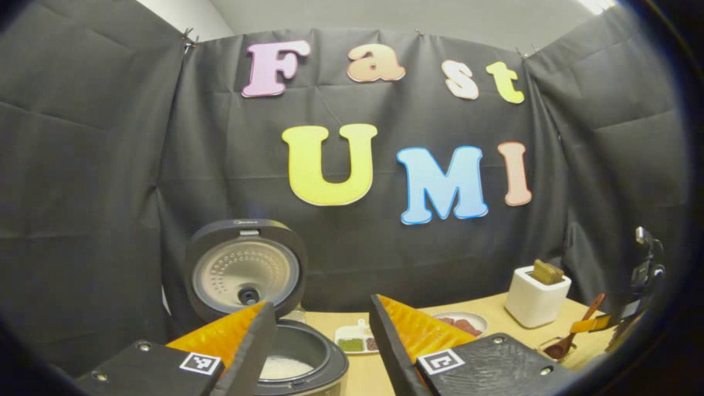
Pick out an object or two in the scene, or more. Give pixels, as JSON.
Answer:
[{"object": "rice cooker", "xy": [299, 369]}, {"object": "spoon", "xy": [557, 349]}]

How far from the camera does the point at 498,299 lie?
2.383ft

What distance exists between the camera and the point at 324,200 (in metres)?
0.86

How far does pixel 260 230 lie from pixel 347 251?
521 millimetres

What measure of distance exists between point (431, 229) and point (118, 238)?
3.723 ft

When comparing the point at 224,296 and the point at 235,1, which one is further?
the point at 235,1

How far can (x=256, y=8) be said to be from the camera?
1817 mm

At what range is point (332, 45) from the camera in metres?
0.95

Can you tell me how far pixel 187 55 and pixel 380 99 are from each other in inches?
40.57

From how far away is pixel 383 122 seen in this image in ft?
3.01

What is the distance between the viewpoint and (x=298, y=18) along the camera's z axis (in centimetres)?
207.6

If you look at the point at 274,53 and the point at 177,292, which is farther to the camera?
the point at 274,53

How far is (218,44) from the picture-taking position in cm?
88.8

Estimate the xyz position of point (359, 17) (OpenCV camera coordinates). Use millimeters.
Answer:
(163, -2272, 2061)

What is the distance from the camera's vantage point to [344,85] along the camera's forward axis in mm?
928

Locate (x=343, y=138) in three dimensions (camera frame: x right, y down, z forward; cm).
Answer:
(-2.8, -25.1, 89.5)

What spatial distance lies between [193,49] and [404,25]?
93.72 inches
